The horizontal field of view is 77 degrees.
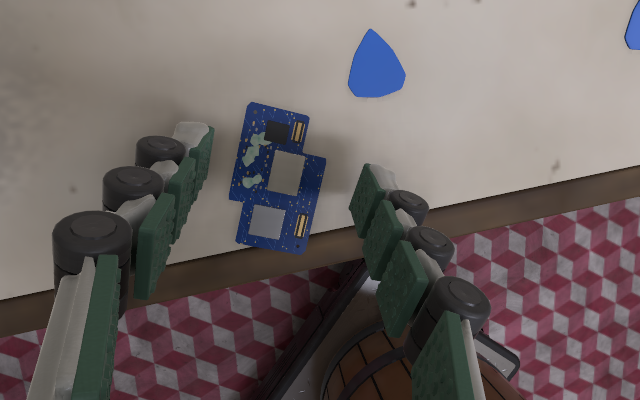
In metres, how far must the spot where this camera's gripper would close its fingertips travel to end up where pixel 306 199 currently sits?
0.039

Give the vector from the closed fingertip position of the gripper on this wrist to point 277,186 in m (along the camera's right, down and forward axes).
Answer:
(-0.007, -0.002, 0.033)

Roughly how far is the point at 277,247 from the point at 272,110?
6.3 centimetres

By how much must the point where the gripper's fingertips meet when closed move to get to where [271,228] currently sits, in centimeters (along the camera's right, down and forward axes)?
(-1.0, 1.7, 3.7)

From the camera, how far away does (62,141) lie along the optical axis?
0.551 feet

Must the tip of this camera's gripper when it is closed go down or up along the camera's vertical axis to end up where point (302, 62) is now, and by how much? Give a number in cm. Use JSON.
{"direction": "up", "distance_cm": 5.7}

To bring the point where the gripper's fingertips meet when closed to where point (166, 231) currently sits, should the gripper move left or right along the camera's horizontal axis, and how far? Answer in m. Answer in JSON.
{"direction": "left", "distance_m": 0.026}

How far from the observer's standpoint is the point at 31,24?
6.24 inches

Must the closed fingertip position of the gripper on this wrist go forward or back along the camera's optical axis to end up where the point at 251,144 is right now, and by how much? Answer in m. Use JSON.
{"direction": "forward", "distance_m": 0.030}

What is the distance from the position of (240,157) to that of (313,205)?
40 mm

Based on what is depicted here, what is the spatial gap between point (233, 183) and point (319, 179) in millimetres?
39

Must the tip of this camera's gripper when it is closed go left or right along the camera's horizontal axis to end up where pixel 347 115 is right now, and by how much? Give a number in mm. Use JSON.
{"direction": "right", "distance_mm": 25}

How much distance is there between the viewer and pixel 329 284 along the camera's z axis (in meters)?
1.017

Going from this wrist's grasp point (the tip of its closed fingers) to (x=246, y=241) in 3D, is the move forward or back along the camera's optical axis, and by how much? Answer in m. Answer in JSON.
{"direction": "forward", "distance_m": 0.037}

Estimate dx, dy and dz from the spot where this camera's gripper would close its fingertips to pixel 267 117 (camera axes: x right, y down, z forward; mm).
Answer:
(-10, -33, 29)

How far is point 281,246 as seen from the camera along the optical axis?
0.622 ft

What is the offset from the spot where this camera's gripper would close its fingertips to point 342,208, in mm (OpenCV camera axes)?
(23, 8, 43)

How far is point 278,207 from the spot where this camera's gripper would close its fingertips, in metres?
0.038

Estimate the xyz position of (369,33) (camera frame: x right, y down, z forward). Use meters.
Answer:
(0.022, -0.073, 0.178)

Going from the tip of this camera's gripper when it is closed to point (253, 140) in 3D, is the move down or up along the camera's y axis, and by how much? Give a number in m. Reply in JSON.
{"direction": "up", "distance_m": 0.023}
